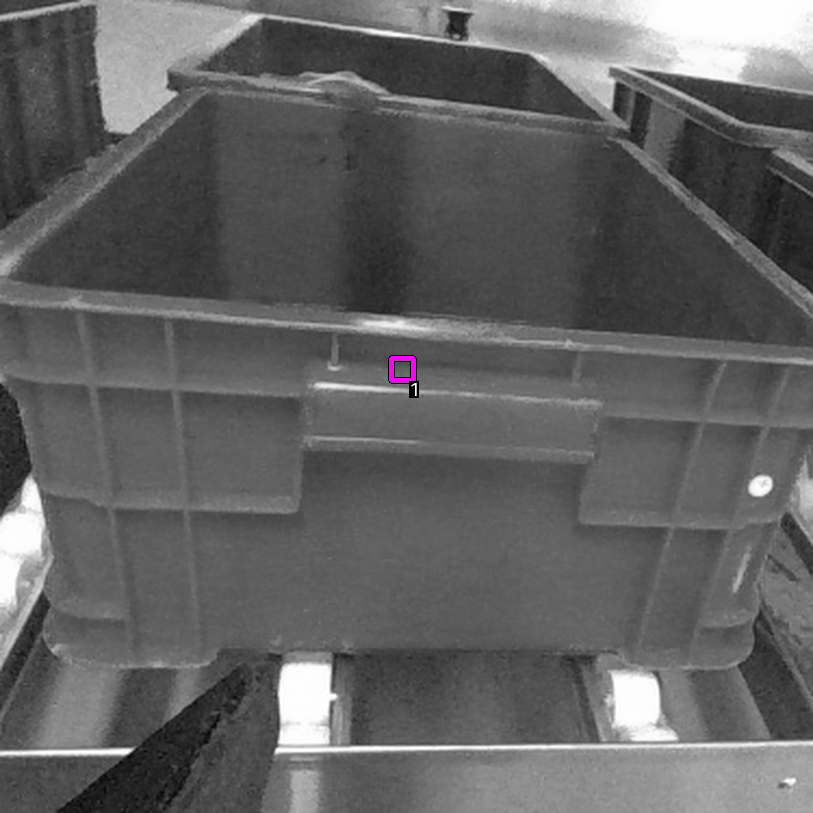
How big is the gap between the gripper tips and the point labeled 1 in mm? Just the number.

213

